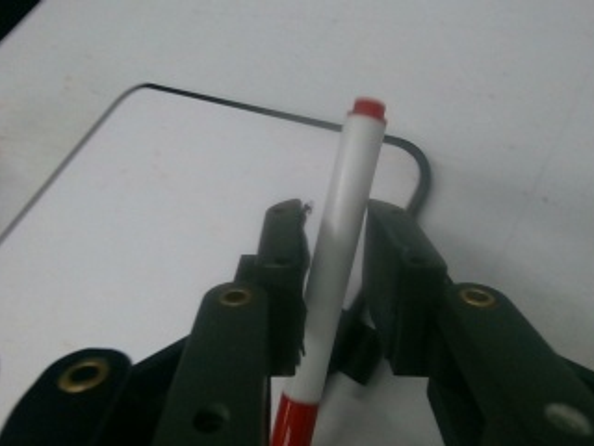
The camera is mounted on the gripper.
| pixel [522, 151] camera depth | 132 mm |
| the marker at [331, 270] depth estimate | 90 mm |
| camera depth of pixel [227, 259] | 155 mm |
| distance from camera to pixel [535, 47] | 150 mm |
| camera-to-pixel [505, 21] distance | 162 mm |
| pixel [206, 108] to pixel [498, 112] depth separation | 67 mm |
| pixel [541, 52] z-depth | 148 mm |
